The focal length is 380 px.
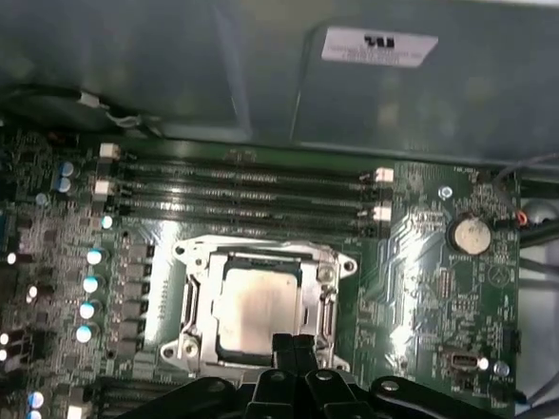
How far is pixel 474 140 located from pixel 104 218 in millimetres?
194

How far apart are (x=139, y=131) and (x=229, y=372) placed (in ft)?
0.46

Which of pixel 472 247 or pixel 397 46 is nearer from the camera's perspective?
pixel 397 46

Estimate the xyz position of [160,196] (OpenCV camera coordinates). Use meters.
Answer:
(-0.067, -0.008, 0.210)

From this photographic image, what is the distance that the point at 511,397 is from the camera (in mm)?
202

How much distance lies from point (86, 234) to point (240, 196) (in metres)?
0.09

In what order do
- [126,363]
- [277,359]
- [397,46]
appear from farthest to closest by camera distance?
[126,363] → [277,359] → [397,46]

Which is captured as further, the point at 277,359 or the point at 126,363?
the point at 126,363

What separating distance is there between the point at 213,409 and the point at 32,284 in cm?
15.6

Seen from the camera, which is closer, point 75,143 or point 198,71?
point 198,71

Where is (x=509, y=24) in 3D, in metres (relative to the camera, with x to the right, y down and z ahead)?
(0.056, -0.045, 0.092)

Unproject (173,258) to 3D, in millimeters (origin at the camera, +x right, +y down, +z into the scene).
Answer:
(-59, 27, 208)

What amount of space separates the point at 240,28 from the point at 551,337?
0.24 meters

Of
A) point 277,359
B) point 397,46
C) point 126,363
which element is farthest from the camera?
point 126,363

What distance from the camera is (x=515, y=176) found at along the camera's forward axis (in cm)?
21.6

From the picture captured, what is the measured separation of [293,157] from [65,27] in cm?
12.8

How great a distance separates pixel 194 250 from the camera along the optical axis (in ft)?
0.68

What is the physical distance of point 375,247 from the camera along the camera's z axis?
0.698ft

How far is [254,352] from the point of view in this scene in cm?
19.8

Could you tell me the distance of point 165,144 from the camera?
21.4 cm

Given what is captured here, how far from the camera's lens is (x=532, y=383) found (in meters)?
0.22

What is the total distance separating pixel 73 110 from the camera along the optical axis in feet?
0.60

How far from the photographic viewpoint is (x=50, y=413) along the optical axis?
198 millimetres
